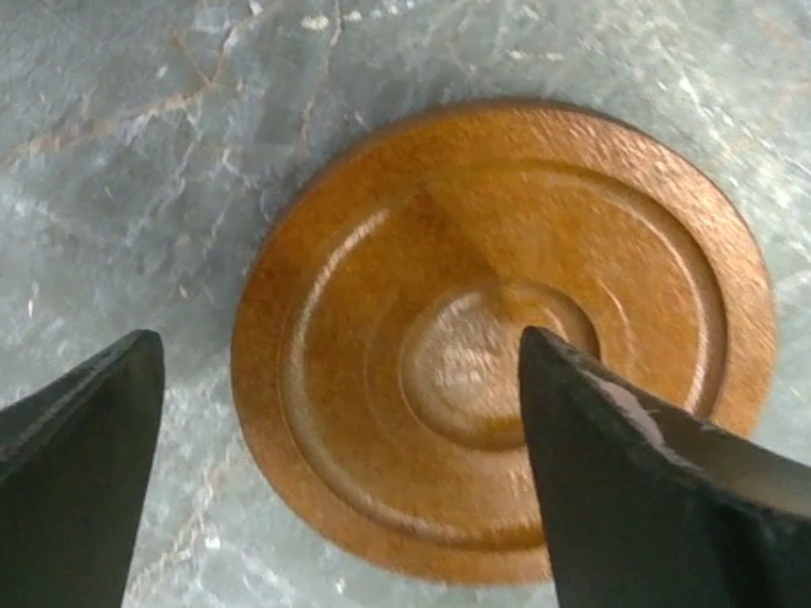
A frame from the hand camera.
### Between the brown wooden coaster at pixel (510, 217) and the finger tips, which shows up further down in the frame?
the finger tips

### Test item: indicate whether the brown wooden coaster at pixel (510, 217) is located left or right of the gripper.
right

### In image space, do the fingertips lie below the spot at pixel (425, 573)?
no

